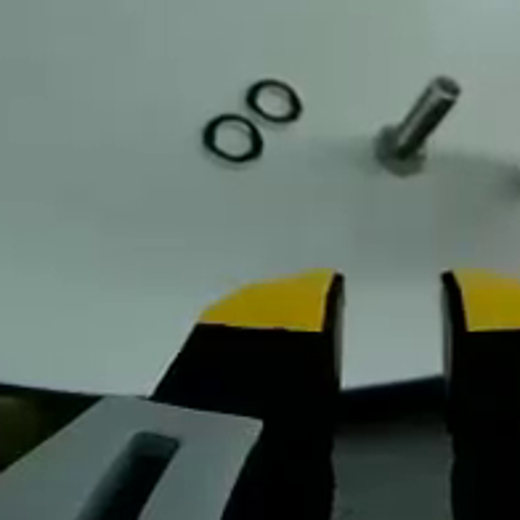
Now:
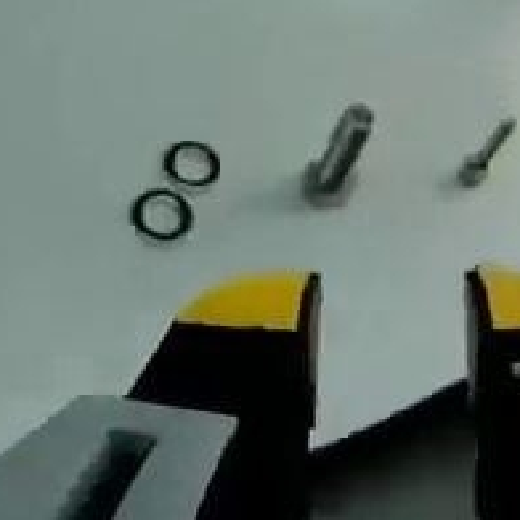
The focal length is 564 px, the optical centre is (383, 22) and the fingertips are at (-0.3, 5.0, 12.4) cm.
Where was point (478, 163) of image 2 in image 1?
out of view
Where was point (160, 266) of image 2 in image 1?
[223, 183]
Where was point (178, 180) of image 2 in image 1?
[257, 112]
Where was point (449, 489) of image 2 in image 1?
[442, 473]
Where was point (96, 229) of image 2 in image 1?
[166, 137]
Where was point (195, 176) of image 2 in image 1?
[275, 112]
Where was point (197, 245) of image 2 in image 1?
[263, 173]
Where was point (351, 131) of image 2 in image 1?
[435, 100]
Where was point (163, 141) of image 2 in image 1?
[248, 77]
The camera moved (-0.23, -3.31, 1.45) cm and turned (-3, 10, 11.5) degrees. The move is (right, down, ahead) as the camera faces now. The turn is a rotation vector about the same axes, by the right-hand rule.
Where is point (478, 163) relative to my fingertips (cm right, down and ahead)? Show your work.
Same point in image 1: out of view, so can't triangulate
Depth by eye ≈ 37.5 cm
Right of the camera ≈ 6.5 cm
Down from the camera ≈ 9.6 cm
Offset = (right, down, depth) − fingertips = (6.5, 9.6, 37.5) − (-0.3, 5.0, 12.4) = (6.8, 4.6, 25.1) cm
Between the fingers? no
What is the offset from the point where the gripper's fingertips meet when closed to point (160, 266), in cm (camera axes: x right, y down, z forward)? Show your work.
Same point in image 1: (223, 183)
Lens distortion: too large to triangulate
Depth by eye ≈ 25.7 cm
Right of the camera ≈ -11.6 cm
Down from the camera ≈ 12.7 cm
Offset = (right, down, depth) − fingertips = (-11.6, 12.7, 25.7) − (-0.3, 5.0, 12.4) = (-11.3, 7.7, 13.3) cm
Between the fingers? no
